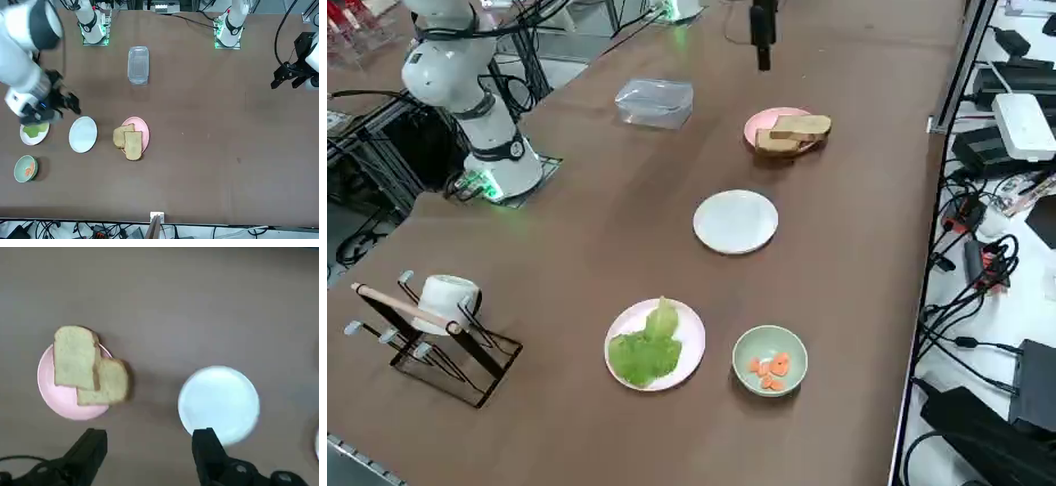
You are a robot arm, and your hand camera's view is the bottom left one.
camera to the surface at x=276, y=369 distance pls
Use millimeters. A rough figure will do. 465 mm.
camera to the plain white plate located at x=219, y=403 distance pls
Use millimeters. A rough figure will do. 474 mm.
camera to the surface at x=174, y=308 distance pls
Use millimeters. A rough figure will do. 476 mm.
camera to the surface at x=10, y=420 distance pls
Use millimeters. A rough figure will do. 529 mm.
